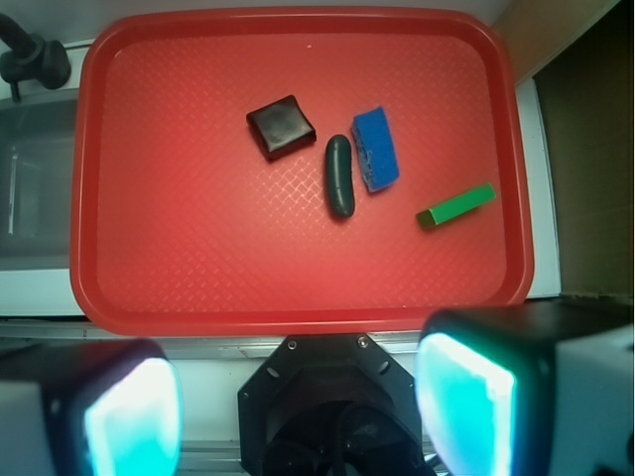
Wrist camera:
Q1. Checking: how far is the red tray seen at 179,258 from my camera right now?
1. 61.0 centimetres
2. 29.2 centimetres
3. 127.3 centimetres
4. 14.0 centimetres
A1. 2. 29.2 centimetres

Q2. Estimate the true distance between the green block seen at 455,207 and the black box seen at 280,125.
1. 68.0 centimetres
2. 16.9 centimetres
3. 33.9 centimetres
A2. 2. 16.9 centimetres

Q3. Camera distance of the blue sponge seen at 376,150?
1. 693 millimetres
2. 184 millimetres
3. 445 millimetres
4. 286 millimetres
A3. 4. 286 millimetres

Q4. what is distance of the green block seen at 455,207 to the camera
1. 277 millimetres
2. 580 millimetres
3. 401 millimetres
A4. 1. 277 millimetres

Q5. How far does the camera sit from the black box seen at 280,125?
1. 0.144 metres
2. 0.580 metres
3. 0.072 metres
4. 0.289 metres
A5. 4. 0.289 metres

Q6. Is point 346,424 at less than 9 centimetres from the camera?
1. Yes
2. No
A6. 2. No

